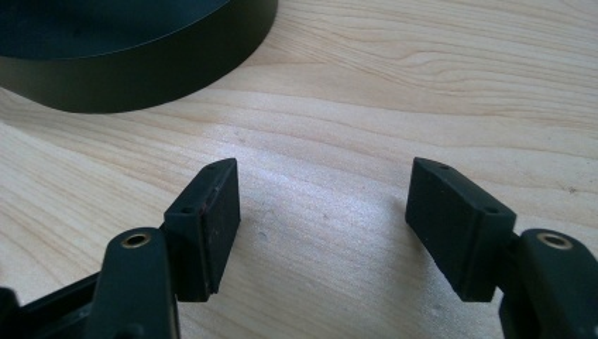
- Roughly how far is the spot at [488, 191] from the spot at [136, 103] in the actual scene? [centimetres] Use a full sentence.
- The spot at [488, 191] and the spot at [136, 103] are 14.3 cm apart.
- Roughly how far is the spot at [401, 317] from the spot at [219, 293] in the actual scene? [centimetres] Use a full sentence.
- The spot at [401, 317] and the spot at [219, 293] are 5.6 cm apart.
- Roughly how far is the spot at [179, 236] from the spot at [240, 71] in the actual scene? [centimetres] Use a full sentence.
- The spot at [179, 236] and the spot at [240, 71] are 10.1 cm apart.
